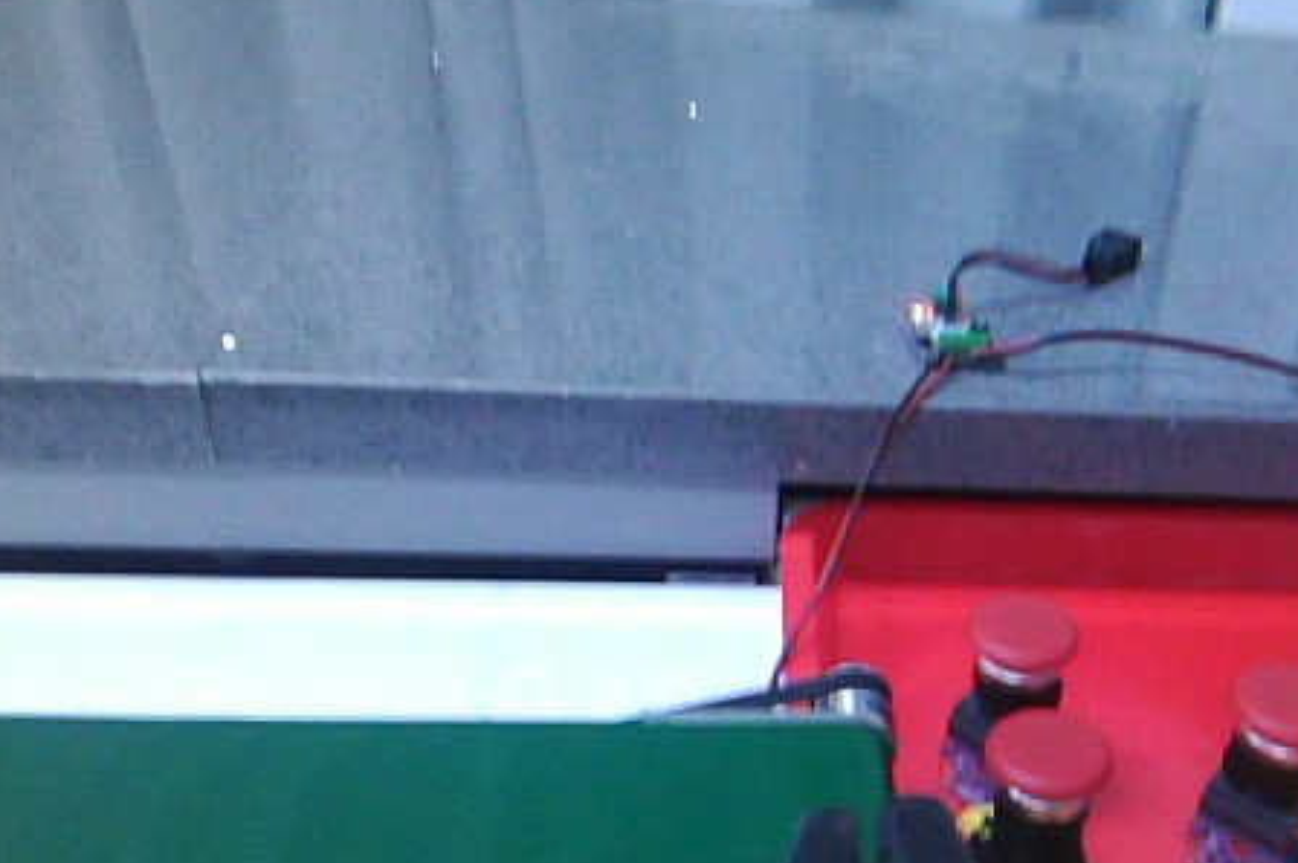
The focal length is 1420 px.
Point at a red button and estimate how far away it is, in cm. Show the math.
Position in the image: (1053, 757)
Endpoints: (991, 731), (1104, 776)
Size in pixels = √((1104 − 991)² + (776 − 731)²) = 122 px
Physical size ≈ 3.6 cm
Distance = focal length × physical size / size in pixels = 1420 × 3.6 / 122 = 41.9 cm
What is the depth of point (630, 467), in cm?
57.6
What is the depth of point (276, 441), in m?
0.563
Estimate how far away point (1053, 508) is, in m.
0.608
